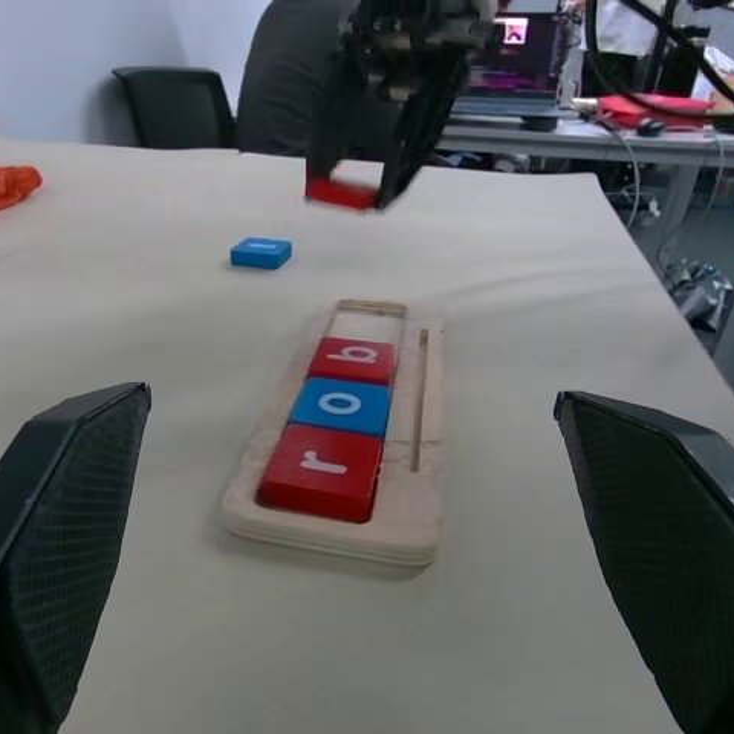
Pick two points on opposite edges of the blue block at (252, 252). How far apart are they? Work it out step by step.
Actual span ~ 3.4 cm
Edge pixels: (231, 250), (291, 256)
Apparent span = sqrt((291 - 231)**2 + (256 - 250)**2) = 60 px
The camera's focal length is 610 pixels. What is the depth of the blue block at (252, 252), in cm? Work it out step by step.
Distance from the camera = focal length * actual span / apparent span = 610 * 3.4 / 60 = 34.6 cm
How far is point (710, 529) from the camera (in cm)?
6.5
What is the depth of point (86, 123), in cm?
91.0
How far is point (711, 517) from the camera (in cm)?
6.5
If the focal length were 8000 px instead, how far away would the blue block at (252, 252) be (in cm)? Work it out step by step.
Distance from the camera = focal length * actual span / apparent span = 8000 * 3.4 / 60 = 453.3 cm
